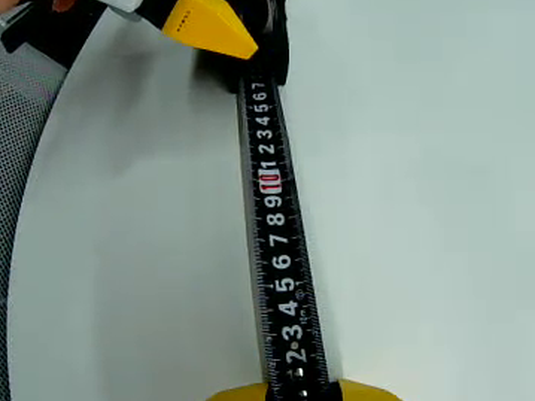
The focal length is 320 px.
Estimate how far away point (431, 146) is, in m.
0.160
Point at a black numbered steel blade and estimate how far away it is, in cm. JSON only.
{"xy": [292, 346], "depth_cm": 10.8}
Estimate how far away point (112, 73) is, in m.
0.200
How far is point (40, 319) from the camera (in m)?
0.136
